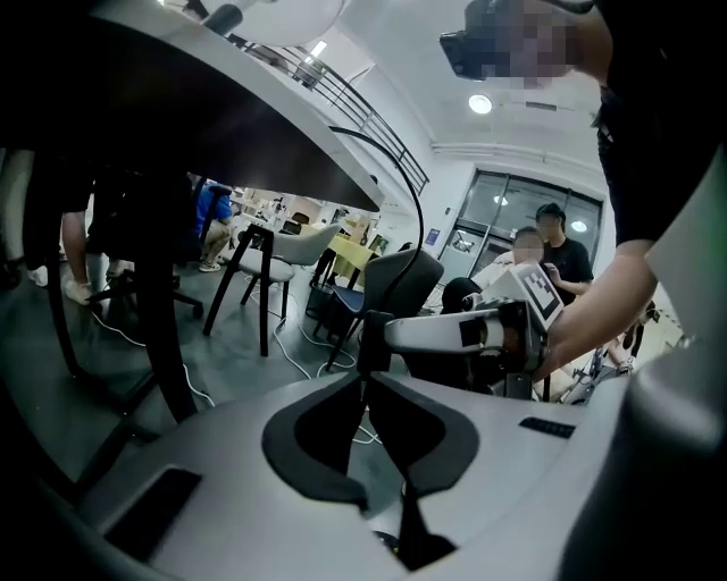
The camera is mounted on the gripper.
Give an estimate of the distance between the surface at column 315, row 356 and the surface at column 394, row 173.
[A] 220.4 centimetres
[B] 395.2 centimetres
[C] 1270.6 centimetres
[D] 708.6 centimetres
B

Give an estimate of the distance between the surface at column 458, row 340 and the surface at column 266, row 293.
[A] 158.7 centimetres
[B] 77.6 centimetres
B

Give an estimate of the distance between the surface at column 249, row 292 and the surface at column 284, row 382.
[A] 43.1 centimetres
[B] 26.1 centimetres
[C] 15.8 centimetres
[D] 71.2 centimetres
D

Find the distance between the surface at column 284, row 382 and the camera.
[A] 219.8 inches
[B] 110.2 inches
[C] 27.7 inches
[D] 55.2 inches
C

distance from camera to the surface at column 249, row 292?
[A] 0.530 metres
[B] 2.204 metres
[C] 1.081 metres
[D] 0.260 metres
C

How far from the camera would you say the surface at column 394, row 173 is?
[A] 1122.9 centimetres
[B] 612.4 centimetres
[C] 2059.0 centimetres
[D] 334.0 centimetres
D

